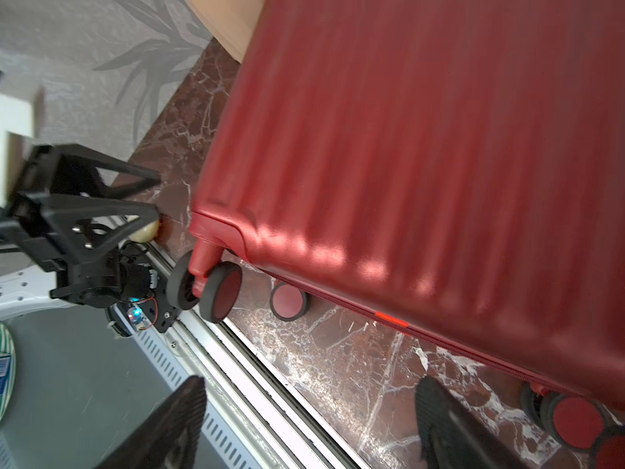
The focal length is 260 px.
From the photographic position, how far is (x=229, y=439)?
0.406 m

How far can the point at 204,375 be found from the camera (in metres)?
0.439

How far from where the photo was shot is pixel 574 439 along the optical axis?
0.855ft

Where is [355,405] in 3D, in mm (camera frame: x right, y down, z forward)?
(60, 224, 371)

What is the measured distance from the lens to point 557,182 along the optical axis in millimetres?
152

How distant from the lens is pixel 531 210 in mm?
152

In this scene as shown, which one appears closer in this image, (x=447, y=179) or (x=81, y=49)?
(x=447, y=179)

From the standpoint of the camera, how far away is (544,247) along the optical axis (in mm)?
147

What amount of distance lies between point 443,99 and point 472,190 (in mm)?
62

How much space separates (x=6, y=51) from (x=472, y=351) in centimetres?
76.6

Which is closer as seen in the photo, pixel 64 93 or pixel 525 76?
pixel 525 76

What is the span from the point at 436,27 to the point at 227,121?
171mm

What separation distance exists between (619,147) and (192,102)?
666mm

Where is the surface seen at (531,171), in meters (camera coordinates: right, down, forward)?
(0.129, -0.034, 0.156)

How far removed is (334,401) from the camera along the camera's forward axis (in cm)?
37.9

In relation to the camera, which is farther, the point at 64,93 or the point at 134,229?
the point at 64,93

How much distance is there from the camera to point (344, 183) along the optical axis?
183 mm

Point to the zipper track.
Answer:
(451, 347)
